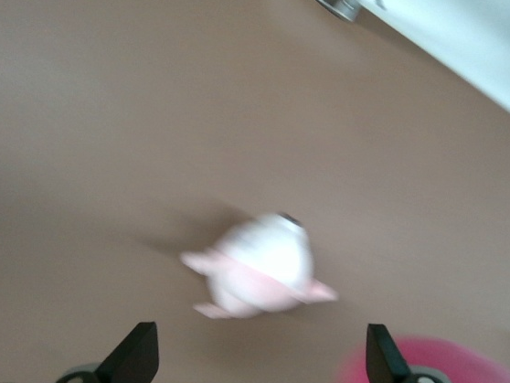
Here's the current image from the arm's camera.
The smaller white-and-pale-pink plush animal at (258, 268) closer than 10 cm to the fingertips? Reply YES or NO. NO.
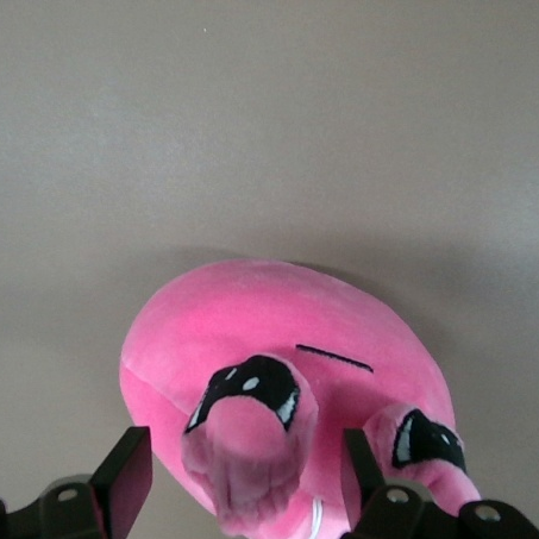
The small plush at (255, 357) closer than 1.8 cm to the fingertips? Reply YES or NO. NO.
